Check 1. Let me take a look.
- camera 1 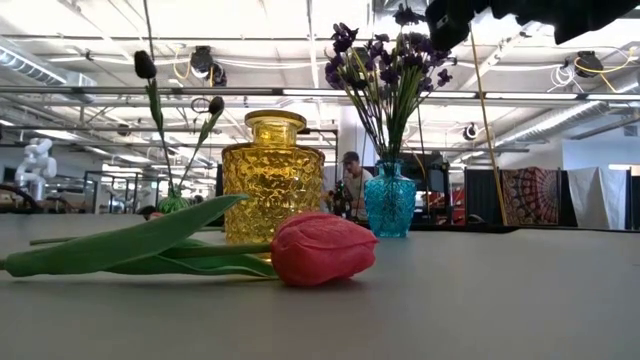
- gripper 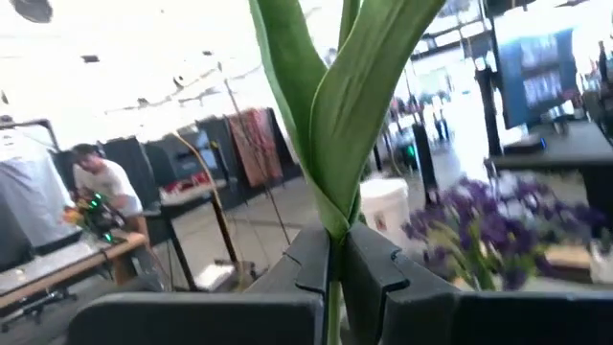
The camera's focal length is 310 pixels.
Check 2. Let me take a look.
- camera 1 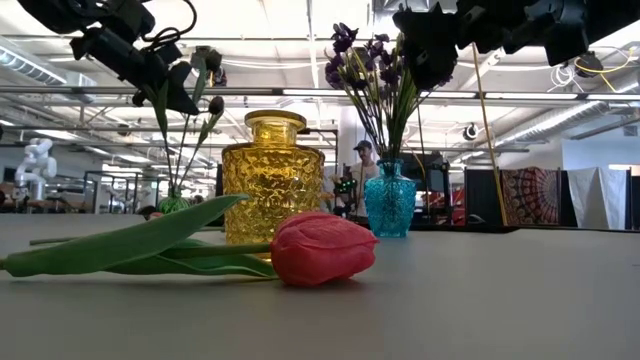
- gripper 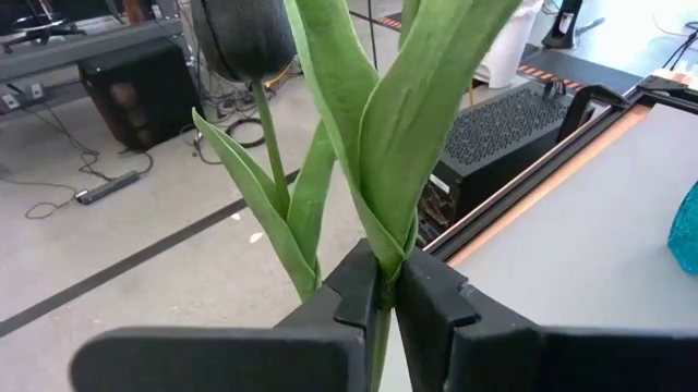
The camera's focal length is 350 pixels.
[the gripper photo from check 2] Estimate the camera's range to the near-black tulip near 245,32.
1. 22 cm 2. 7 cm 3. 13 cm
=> 3
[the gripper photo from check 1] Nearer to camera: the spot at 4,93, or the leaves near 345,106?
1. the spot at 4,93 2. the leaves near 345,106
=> 2
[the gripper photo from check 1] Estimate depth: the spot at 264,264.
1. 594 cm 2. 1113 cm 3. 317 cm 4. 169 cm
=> 3
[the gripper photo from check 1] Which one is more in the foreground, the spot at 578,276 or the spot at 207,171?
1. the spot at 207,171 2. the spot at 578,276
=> 2
